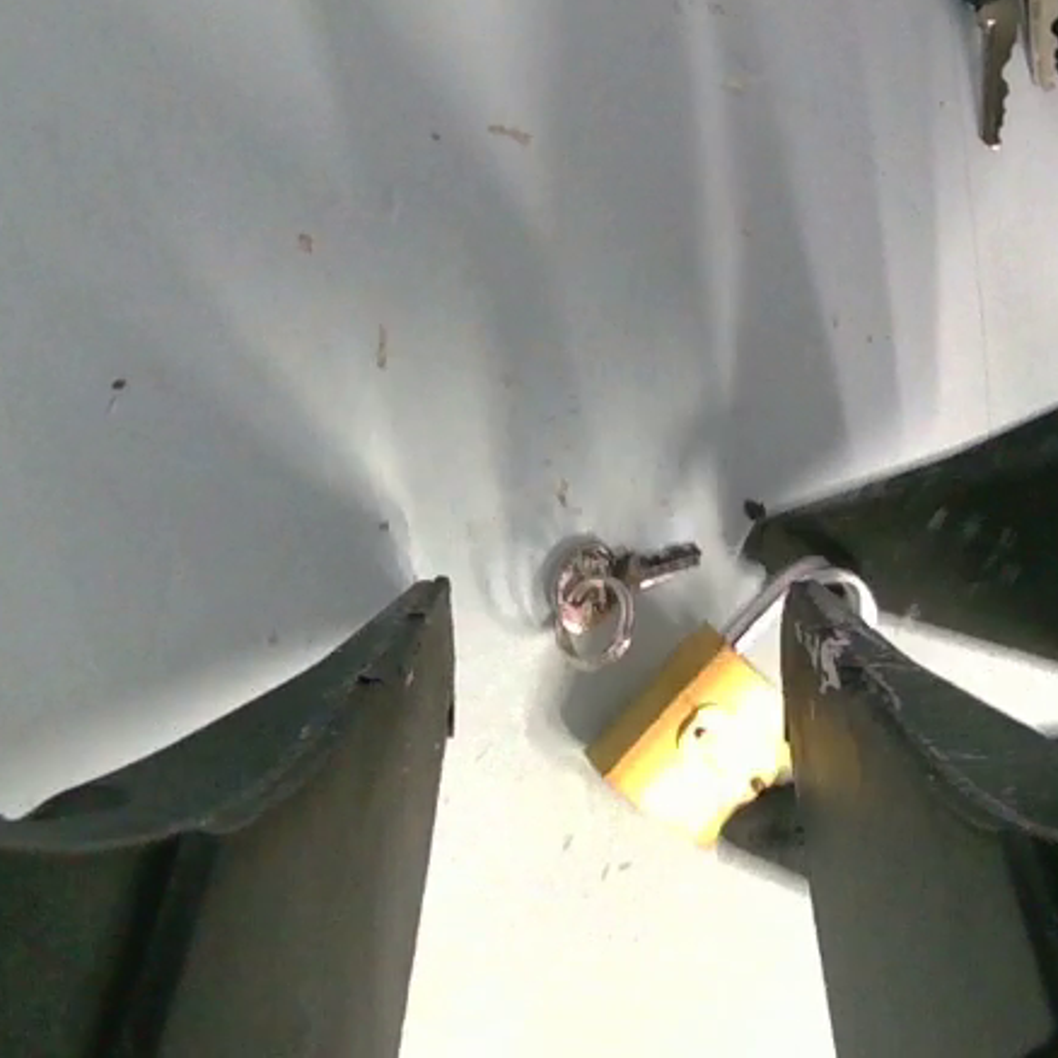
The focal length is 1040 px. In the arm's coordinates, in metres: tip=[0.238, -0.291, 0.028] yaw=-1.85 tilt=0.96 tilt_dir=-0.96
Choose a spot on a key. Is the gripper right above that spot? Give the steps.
Key: pixel (597, 590)
Spot straight below the gripper: (520, 580)
Offset right in the image ≈ 0.015 m
Offset up in the image ≈ -0.004 m
Image right, in the arm's axes = (cos(yaw), sin(yaw)) = (cos(-1.85), sin(-1.85)) = (-0.276, -0.961)
Image up, in the arm's axes = (-sin(yaw), cos(yaw)) = (0.961, -0.276)
Move = offset right × image right + offset up × image up = 0.015 × (-0.276, -0.961) + (-0.004) × (0.961, -0.276) = (-0.008, -0.013) m
Target = tip + move = (0.238, -0.291) + (-0.008, -0.013) = (0.230, -0.304) m
Distance to move = √((-0.008)² + (-0.013)²) = 0.015 m
Lined up (within 0.02 m)? 0.015 < 0.02, so yes
